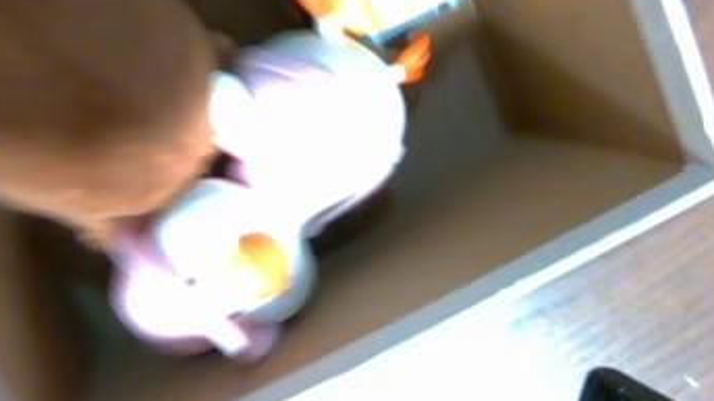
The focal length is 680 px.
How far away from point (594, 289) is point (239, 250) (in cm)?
17.5

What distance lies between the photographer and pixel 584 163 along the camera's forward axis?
0.21 metres

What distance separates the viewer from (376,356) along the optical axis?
165 millimetres

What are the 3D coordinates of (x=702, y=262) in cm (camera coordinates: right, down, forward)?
(14.0, 2.5, 30.6)

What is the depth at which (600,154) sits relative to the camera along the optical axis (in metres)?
0.21

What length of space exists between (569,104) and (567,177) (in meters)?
0.03

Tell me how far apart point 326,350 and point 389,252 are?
5.0 centimetres

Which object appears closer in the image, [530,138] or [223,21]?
[223,21]

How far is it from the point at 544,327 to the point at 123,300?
0.599ft

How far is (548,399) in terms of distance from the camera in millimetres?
305

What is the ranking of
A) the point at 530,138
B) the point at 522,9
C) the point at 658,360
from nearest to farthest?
1. the point at 522,9
2. the point at 530,138
3. the point at 658,360

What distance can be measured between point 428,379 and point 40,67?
0.680ft

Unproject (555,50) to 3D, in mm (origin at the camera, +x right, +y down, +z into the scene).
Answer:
(59, -46, 216)

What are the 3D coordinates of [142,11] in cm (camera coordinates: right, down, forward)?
(-4.8, -4.3, 14.5)

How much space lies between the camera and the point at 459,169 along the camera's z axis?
26.1 cm

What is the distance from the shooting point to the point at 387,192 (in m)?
0.26

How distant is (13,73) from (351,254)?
5.00 inches

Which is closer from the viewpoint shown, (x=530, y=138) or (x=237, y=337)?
(x=237, y=337)

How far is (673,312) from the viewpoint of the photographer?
30.8 cm

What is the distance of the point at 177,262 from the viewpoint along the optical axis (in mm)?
176

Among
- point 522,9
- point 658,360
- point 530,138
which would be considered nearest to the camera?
point 522,9

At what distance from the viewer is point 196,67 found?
0.16 metres

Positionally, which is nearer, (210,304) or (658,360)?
(210,304)
